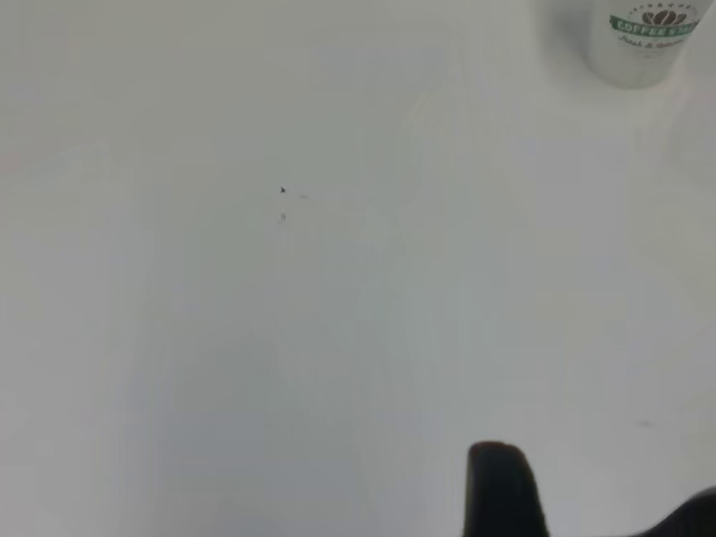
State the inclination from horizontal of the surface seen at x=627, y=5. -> 83 degrees.
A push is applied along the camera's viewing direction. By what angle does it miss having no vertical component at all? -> 61 degrees.
